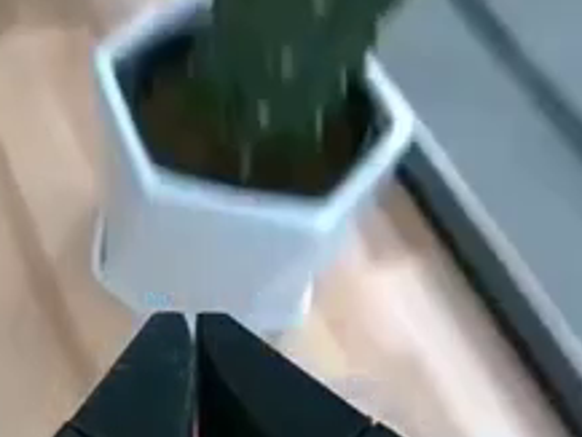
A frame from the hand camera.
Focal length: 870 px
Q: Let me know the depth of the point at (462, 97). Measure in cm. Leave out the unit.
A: 190.9
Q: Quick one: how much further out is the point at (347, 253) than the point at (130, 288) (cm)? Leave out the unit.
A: 9.2
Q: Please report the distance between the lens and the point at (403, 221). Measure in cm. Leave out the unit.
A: 55.8
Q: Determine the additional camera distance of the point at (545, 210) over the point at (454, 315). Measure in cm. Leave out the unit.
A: 126.5
